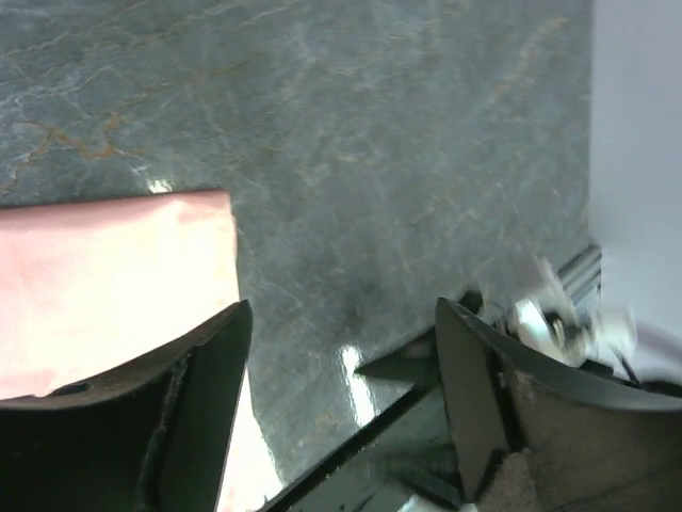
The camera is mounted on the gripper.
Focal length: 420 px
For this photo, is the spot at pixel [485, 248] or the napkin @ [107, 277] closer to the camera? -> the napkin @ [107, 277]
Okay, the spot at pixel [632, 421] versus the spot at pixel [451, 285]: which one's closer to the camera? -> the spot at pixel [632, 421]
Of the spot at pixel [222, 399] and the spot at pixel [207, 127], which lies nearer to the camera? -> the spot at pixel [222, 399]
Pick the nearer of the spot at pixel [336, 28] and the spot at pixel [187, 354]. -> the spot at pixel [187, 354]
